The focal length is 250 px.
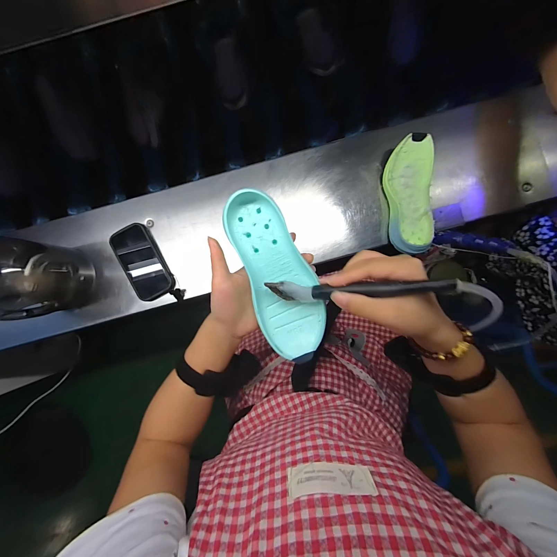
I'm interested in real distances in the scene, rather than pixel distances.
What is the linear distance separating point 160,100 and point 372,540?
0.753 m

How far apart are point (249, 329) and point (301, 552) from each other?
195 mm

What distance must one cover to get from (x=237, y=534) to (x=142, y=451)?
172mm

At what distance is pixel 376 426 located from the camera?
0.303 meters

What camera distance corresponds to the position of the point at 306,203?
0.529 m

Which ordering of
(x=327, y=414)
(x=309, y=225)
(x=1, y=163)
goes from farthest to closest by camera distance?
(x=1, y=163) > (x=309, y=225) > (x=327, y=414)

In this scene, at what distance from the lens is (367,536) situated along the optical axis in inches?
6.44

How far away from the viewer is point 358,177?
1.741 ft

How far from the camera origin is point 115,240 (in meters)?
0.523

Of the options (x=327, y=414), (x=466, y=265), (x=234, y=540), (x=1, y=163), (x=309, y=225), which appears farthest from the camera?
(x=466, y=265)

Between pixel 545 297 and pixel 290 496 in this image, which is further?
pixel 545 297

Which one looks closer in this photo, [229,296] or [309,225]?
[229,296]

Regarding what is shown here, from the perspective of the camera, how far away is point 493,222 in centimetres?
76.9

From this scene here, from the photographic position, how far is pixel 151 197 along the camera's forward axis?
53.3 centimetres

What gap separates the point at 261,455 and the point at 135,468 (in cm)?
14.8

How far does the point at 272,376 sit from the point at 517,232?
2.610 ft

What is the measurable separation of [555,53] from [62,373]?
1813 mm

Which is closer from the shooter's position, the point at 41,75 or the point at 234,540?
the point at 234,540

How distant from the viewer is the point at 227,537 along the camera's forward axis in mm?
177

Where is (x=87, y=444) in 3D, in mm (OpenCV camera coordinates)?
(-959, 834, 1256)

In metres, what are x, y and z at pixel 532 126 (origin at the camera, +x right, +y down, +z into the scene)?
(0.544, -0.326, 0.538)

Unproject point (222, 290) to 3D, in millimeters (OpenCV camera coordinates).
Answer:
(-63, 14, 280)

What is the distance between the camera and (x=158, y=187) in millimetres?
576
